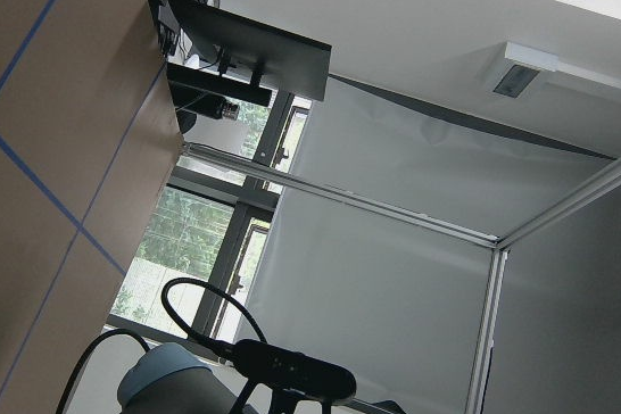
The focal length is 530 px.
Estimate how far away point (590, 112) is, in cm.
264.8
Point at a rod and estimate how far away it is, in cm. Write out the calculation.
Pixel: (203, 152)
Endpoints: (184, 147), (495, 244)
Span in the image = √((495 − 184)² + (244 − 147)²) = 326 px
Actual span ≈ 87.1 cm
Depth = focal length × actual span ÷ span in the image = 530 × 87.1 ÷ 326 = 141.6 cm
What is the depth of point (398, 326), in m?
2.613
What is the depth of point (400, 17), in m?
2.470
